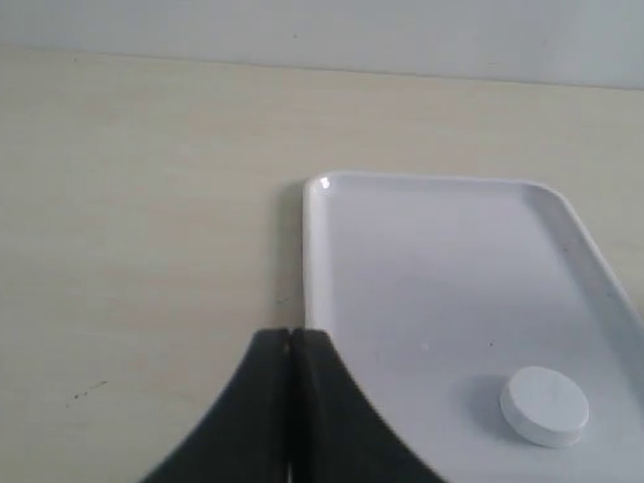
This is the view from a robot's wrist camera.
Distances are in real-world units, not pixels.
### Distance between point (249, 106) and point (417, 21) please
203 millimetres.

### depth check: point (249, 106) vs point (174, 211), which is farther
Point (249, 106).

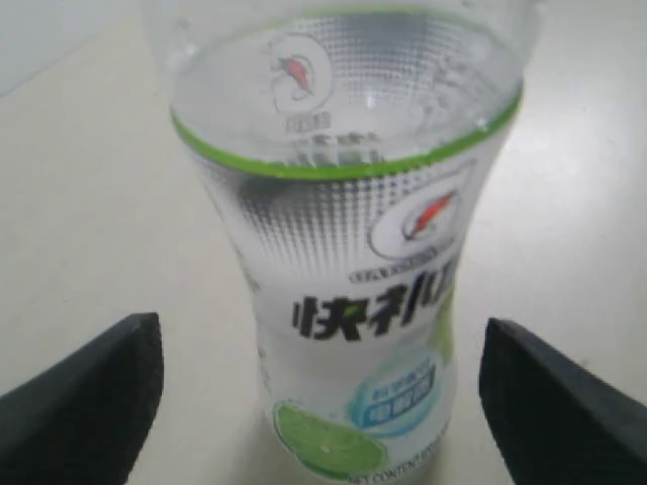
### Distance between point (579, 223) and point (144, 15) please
475 millimetres.

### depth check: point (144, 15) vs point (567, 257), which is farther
Point (144, 15).

